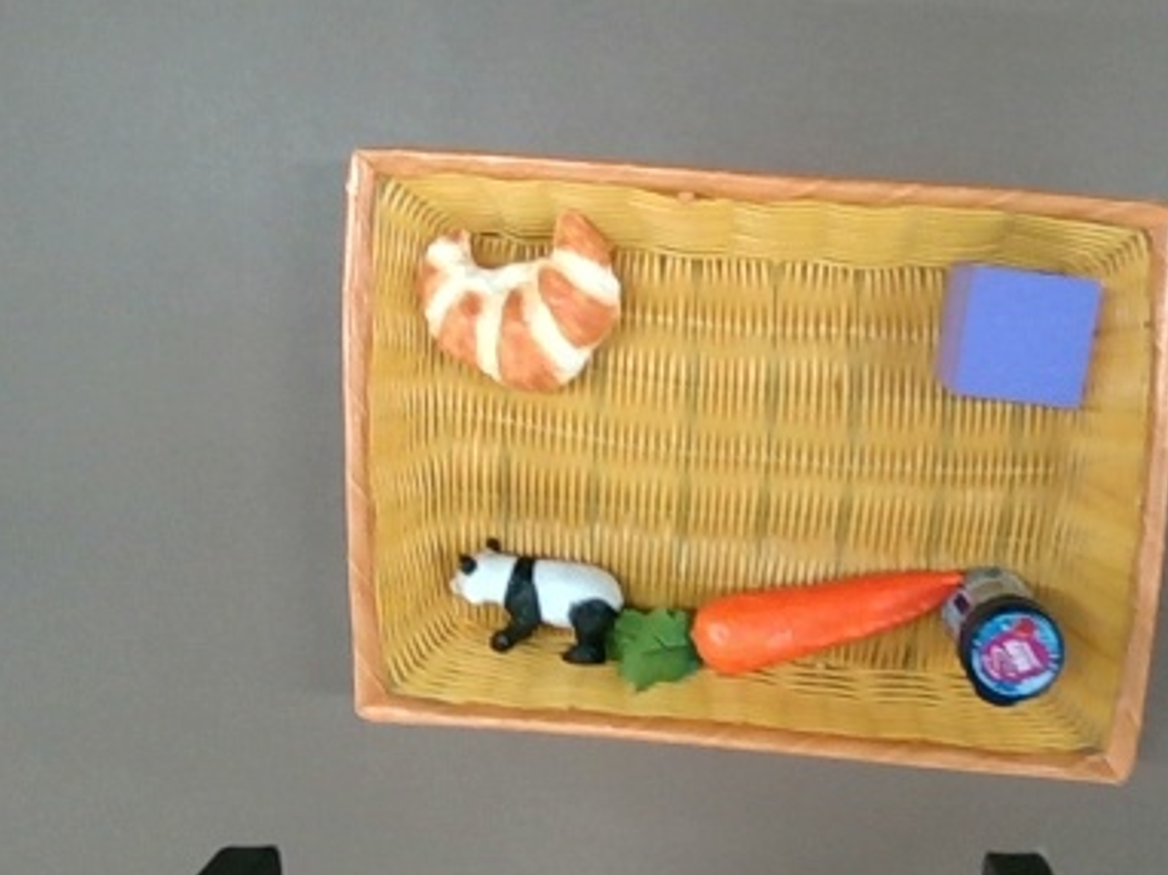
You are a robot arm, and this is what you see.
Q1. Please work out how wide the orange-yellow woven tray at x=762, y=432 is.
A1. 11.0 inches.

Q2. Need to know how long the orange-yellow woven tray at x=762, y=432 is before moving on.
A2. 15.7 inches.

